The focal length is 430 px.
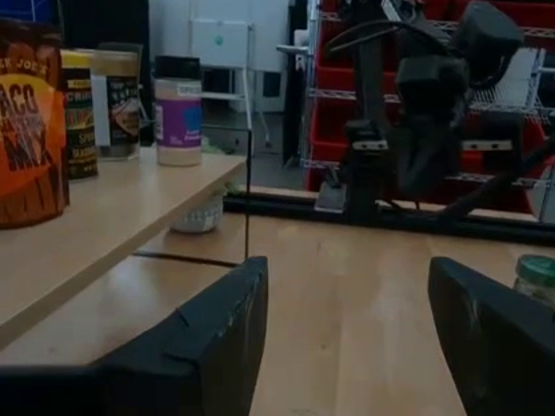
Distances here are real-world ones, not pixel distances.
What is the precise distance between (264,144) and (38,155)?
4.655m

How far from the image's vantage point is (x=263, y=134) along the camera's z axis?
5047mm

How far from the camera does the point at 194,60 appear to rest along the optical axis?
1.422 ft

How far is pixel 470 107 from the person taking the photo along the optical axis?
491mm

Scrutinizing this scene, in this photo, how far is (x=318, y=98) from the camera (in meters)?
2.007

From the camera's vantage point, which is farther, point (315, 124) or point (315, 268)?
point (315, 124)

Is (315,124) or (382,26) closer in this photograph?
(382,26)

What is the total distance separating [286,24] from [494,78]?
15.868 feet

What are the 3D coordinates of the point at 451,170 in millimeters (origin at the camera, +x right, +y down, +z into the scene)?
(179, -39, 431)

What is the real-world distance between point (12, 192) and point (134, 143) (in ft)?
0.683

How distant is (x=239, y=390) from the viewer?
0.261 ft

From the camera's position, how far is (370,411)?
1.086 ft

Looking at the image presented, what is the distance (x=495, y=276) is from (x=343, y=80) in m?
1.536

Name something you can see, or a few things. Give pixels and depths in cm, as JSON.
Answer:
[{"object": "orange taco packet", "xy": [10, 126], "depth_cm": 26.7}]

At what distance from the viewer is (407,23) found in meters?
0.562

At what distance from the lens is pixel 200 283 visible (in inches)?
20.39

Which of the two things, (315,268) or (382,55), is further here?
(382,55)

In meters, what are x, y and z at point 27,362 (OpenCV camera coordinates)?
(-0.207, 0.128, 0.376)
